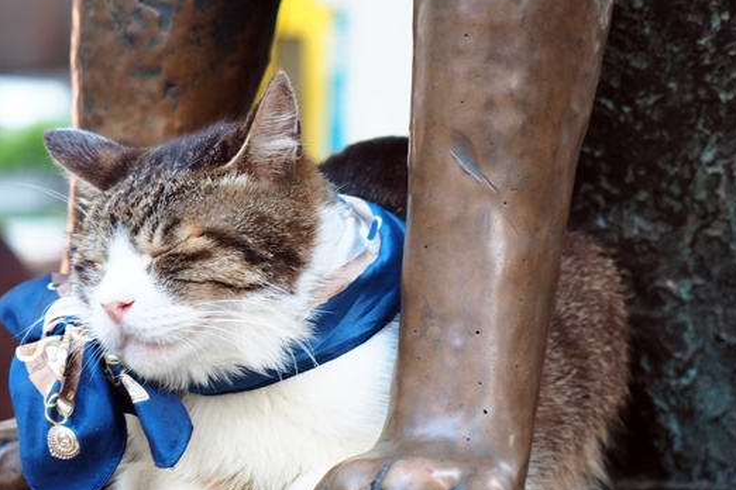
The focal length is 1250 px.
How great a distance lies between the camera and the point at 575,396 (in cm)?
132

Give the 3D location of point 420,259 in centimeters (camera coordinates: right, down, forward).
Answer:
(4, 1, 103)

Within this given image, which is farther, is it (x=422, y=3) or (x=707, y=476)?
(x=707, y=476)

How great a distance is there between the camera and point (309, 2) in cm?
468

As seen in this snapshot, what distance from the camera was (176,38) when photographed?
4.60 ft

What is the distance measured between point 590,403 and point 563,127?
1.38ft

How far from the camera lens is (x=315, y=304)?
3.81 ft

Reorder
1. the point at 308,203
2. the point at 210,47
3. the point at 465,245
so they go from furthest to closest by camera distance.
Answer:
the point at 210,47, the point at 308,203, the point at 465,245

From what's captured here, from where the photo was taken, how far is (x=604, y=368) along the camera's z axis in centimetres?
138

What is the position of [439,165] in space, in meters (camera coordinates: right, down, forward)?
(0.06, -0.06, 1.02)

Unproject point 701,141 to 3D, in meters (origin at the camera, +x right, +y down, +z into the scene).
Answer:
(0.37, -0.12, 1.42)

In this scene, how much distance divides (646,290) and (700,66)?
28 centimetres

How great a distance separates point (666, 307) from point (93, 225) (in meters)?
0.68

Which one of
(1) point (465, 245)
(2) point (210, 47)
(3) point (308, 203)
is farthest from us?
(2) point (210, 47)

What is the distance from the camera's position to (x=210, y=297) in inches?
45.4

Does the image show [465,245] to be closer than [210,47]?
Yes

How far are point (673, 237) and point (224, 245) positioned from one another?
0.58 meters

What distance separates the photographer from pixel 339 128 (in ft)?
15.1

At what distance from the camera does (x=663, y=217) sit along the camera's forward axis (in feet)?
4.84

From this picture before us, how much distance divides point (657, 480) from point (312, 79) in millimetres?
3536

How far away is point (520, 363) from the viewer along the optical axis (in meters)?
1.00

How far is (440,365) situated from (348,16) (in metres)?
3.44

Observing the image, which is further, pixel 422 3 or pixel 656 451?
pixel 656 451
